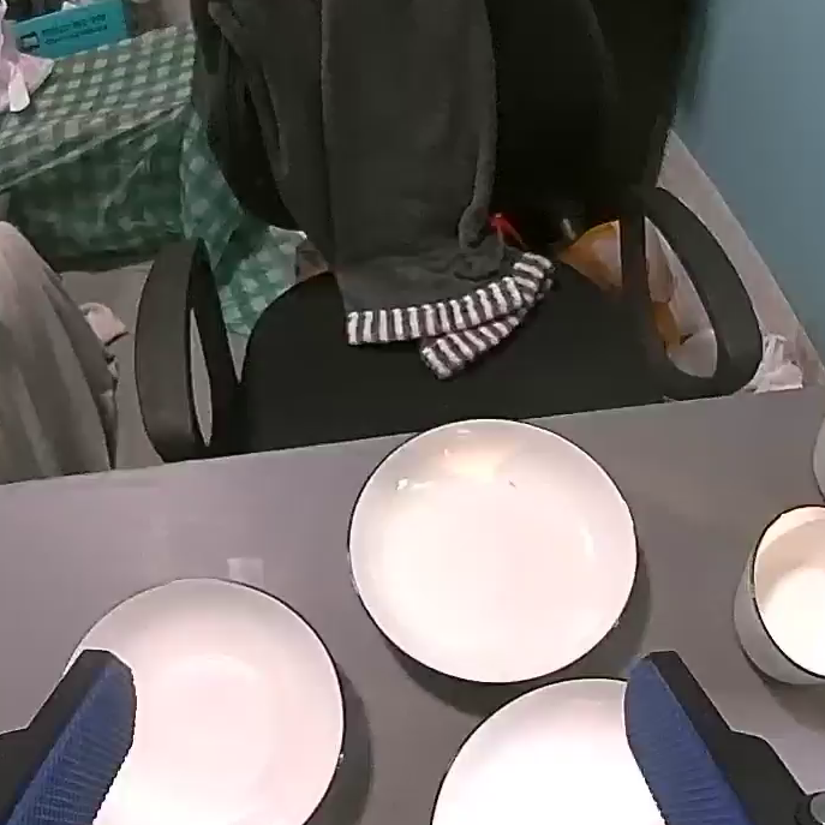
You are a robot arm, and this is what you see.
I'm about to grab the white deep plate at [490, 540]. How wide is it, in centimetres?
16.7 cm
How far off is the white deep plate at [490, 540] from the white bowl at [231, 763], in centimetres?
20.1 cm
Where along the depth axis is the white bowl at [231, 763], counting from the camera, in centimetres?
38.0 cm
